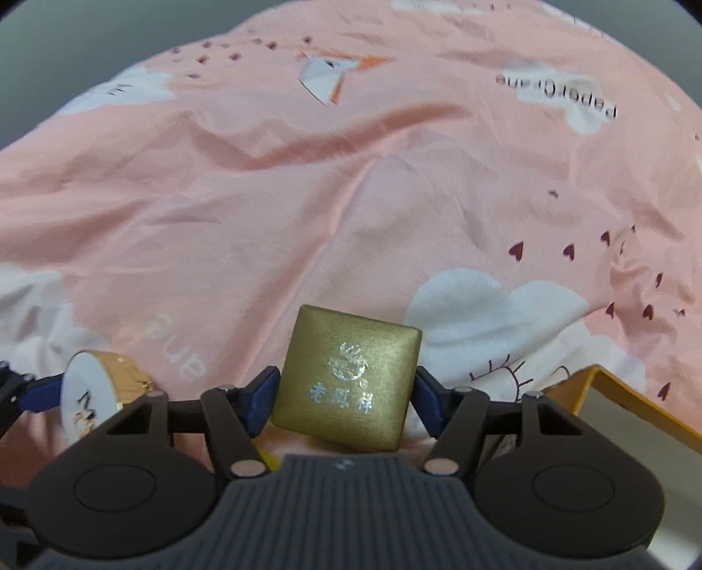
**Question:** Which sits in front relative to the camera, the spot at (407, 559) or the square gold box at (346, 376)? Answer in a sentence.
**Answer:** In this photo, of the spot at (407, 559) and the square gold box at (346, 376), the one closer to the camera is the spot at (407, 559).

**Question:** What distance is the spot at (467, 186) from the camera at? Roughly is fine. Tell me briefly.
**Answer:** The spot at (467, 186) sits 0.22 m from the camera.

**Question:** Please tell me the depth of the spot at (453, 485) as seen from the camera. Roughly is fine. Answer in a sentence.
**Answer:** The camera is separated from the spot at (453, 485) by 0.05 m.

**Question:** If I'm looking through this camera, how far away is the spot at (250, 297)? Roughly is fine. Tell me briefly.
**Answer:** The spot at (250, 297) sits 0.20 m from the camera.

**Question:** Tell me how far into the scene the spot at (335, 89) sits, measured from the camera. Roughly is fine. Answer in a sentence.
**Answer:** The estimated depth of the spot at (335, 89) from the camera is 0.29 m.

